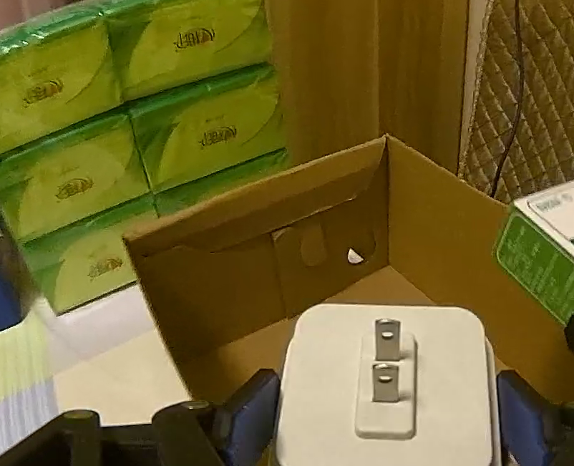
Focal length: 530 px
1. Pixel (349, 238) — depth? Report lengths in centimeters. Leave out the unit.
43.2
2. The open cardboard box at pixel (322, 222) — depth? Report lengths in centimeters. Leave out the unit.
40.8
3. The checked tablecloth at pixel (0, 387) — depth? Report lengths in centimeters. Leave out the unit.
41.5
